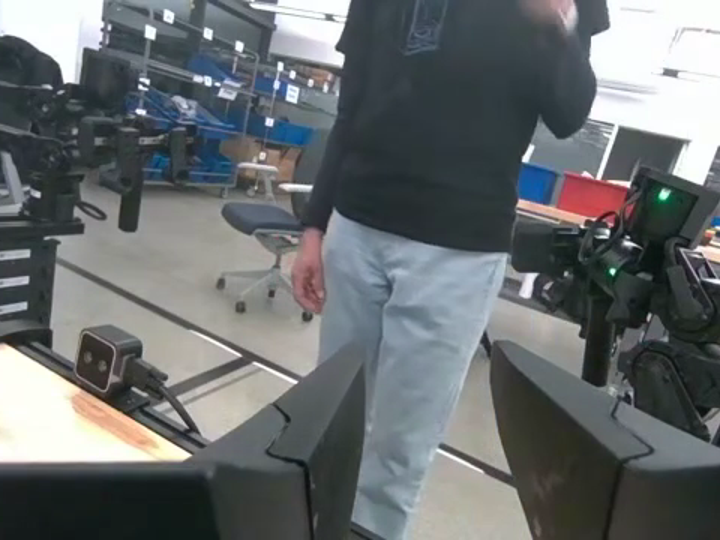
For this image, determine the depth of the point at (590,420).
A: 6.6 cm
B: 3.9 cm
A
What depth would a depth sensor at the camera report for the person at (425,180)?
A: 81.7 cm
B: 37.9 cm
A
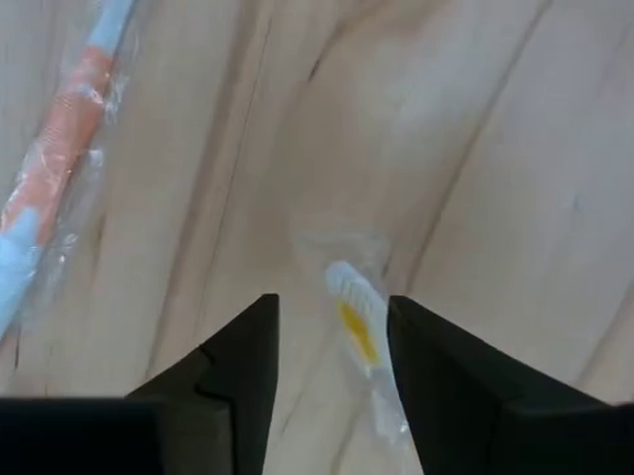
For this image, determine the depth of the point at (526,215).
A: 7.2 cm
B: 4.1 cm
C: 12.9 cm
C
What depth would a depth sensor at the camera report for the orange toothbrush at (56,172)?
A: 12.7 cm
B: 8.1 cm
A
